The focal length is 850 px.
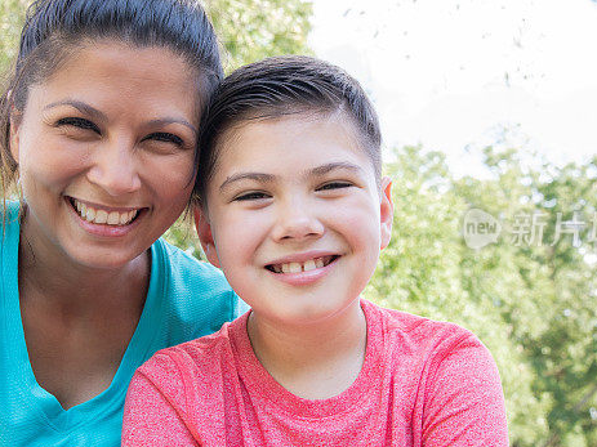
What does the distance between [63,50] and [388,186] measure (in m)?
0.76

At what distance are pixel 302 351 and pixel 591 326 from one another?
19513 millimetres

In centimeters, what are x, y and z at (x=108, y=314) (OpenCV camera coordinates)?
(-43, 21, 191)

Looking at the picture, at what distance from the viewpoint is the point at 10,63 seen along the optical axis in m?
2.05

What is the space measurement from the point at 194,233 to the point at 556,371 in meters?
19.5

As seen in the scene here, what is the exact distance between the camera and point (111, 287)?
1913 millimetres

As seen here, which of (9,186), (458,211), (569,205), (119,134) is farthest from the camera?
(569,205)

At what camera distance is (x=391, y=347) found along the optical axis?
1.73m

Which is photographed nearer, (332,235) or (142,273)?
(332,235)

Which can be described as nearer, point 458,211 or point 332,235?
point 332,235

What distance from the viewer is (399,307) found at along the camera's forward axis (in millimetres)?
9009

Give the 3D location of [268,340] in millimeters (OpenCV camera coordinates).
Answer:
(-63, 246, 1779)

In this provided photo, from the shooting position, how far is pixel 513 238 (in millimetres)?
18611

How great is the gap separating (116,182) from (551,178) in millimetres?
18869

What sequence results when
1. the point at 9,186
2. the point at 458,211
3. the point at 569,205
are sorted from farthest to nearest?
1. the point at 569,205
2. the point at 458,211
3. the point at 9,186

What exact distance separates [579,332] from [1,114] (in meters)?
19.8

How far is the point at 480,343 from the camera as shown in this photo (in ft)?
5.71

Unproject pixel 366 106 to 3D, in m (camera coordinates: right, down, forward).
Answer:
(0.15, -0.26, 1.88)

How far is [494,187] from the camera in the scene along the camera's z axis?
18.4 metres

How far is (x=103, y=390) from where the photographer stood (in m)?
1.79

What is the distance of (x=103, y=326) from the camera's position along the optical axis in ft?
6.22

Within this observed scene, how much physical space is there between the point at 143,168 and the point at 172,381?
1.41 feet
